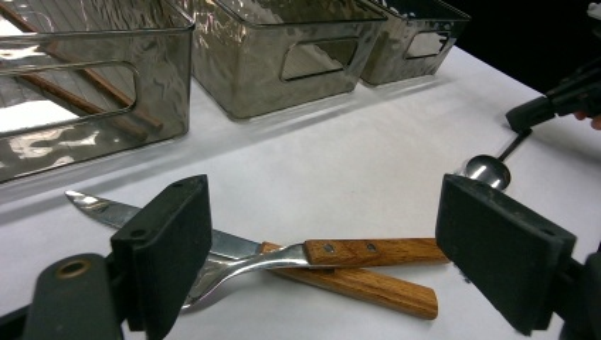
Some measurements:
**Please report the distance between the lens and the point at 489,165. Measure in cm.**
25.4 centimetres

**Please report the distance between the lens and the point at 30,44. Measure in cm.**
12.2 centimetres

**Please report the distance between the lens and the point at 571,160. Measure in cm.**
34.5 centimetres

